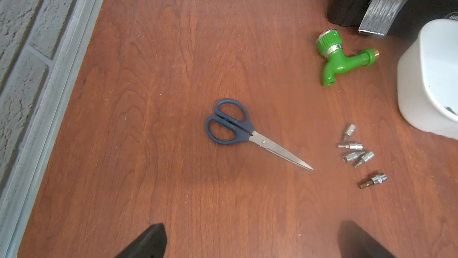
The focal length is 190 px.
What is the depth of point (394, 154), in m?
0.28
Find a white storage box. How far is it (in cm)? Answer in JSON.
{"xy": [453, 103], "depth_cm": 30.6}
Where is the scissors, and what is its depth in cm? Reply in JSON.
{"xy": [244, 130], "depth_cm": 27.7}
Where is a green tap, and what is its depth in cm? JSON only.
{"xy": [339, 64], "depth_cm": 30.2}
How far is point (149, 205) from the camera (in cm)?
24.5
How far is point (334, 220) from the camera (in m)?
0.25
